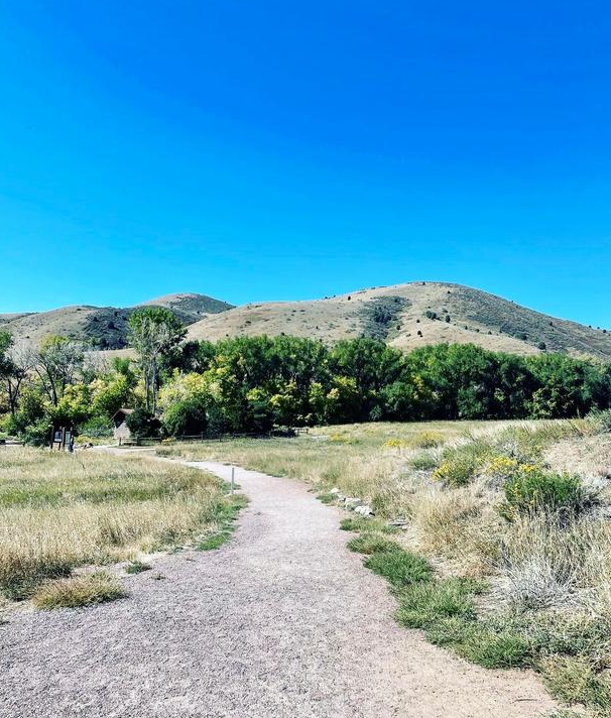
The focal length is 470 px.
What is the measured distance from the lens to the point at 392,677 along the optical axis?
470 centimetres

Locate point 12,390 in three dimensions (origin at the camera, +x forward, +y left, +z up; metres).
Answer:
(67.95, 42.26, -4.62)

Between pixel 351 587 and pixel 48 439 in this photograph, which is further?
pixel 48 439

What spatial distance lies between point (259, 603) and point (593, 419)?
453 inches

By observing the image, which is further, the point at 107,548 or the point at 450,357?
the point at 450,357

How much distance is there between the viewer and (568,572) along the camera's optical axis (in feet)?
21.3

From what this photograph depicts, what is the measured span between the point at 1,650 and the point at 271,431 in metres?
49.7

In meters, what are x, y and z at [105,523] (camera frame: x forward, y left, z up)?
(10.51, 4.47, -3.69)

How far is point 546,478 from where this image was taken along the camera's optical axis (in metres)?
8.82

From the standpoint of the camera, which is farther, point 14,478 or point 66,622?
point 14,478

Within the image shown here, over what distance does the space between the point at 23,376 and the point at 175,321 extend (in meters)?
20.0

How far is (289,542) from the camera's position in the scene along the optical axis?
1015cm

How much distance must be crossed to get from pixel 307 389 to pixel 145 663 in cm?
6280

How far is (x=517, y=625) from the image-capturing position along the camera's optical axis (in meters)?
5.53

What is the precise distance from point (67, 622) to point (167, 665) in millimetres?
1907

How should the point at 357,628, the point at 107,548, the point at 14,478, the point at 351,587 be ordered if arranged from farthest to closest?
1. the point at 14,478
2. the point at 107,548
3. the point at 351,587
4. the point at 357,628

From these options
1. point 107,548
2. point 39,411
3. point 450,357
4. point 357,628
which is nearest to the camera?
point 357,628

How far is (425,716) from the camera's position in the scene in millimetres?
4076

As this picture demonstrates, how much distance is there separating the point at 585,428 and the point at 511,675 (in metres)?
10.4

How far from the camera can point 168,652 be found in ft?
16.6

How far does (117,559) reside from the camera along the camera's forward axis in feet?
28.6

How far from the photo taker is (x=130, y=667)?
187 inches

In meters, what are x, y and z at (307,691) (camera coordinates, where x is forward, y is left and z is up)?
(4.39, -0.01, -3.12)
